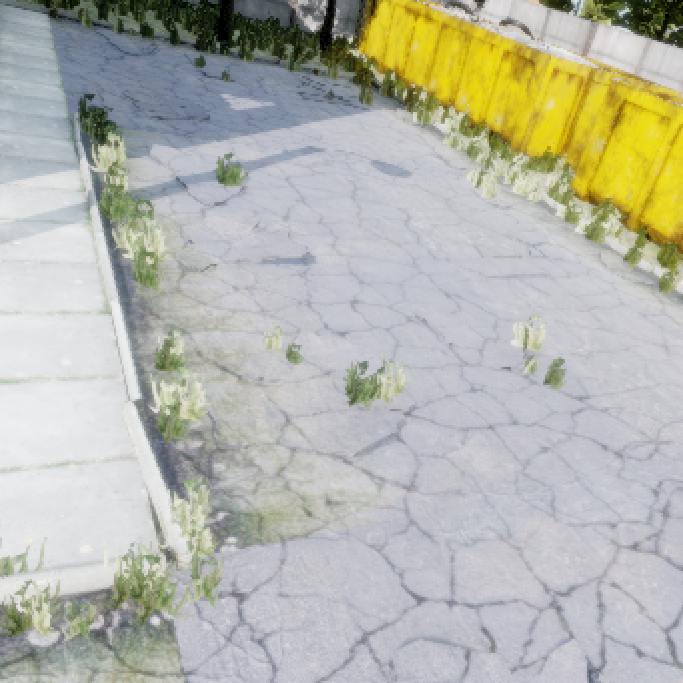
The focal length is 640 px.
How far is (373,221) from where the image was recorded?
10171mm

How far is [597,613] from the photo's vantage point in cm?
424

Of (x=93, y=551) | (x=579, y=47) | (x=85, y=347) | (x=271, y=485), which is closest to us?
(x=93, y=551)

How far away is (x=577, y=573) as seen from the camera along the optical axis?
4.53 meters

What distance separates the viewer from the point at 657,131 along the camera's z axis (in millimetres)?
12626

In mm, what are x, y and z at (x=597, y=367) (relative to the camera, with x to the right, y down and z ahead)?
(3166, 322, 7463)

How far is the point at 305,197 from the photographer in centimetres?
1042

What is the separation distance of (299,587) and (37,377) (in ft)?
9.07

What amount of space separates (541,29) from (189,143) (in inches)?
815

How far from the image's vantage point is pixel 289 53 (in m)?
22.7

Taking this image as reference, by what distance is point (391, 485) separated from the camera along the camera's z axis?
5023 mm

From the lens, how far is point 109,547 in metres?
4.13

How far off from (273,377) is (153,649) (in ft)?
8.93

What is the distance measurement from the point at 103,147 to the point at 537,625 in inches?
330

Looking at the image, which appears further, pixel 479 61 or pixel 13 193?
pixel 479 61

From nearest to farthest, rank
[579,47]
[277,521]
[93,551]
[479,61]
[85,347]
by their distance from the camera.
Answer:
[93,551], [277,521], [85,347], [479,61], [579,47]

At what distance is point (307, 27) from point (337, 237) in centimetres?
2263

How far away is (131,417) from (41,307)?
1.92 meters

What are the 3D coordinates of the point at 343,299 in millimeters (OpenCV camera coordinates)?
(78, -485, 7635)

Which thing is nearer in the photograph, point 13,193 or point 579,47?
point 13,193

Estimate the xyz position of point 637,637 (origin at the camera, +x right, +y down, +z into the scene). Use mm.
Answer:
(2056, 2055, 4109)

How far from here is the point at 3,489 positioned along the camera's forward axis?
4.40m

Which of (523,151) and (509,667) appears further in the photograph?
(523,151)
